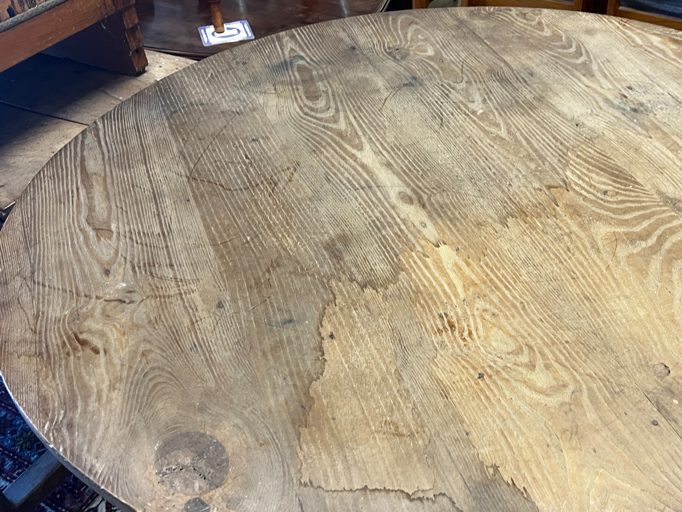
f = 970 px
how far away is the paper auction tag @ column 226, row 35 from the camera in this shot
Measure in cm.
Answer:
That's 222cm.
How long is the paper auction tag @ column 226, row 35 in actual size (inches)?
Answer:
5in, roughly.
